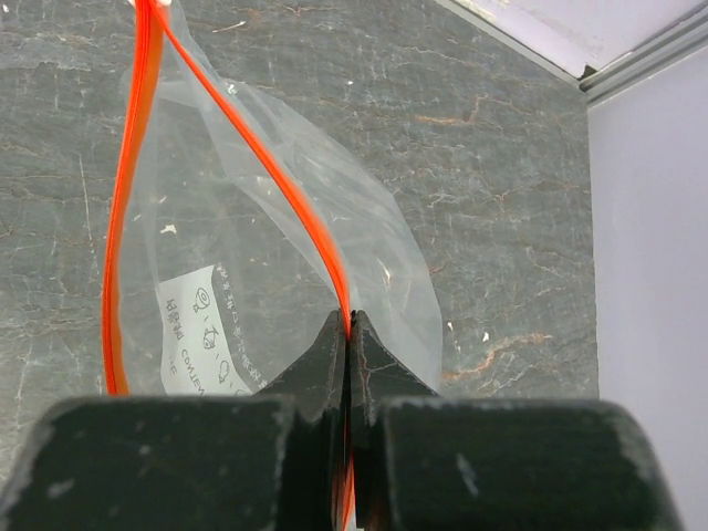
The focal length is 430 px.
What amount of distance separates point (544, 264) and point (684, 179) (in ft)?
0.67

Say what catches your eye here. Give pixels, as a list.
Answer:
- clear zip-top bag [222, 232]

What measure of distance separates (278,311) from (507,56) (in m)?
0.45

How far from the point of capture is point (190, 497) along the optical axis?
0.03m

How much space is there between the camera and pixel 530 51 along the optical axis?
22.77 inches

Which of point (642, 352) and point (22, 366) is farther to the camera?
point (642, 352)

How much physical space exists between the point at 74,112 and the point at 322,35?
0.23 meters

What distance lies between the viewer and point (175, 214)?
32.8cm

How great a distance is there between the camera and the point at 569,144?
0.58 metres

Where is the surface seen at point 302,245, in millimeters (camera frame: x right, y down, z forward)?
(-43, -18, 365)

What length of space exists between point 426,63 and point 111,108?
32.6 cm

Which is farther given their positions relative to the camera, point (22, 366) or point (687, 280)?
point (687, 280)

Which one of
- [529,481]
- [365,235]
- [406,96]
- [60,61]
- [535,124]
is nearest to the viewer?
[529,481]

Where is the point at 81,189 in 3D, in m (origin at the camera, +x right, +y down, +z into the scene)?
(-0.188, -0.053, 0.295)

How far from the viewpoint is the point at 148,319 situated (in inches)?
12.21

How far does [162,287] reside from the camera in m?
0.32

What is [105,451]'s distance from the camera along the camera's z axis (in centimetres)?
3.2

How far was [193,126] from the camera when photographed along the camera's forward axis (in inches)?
13.68
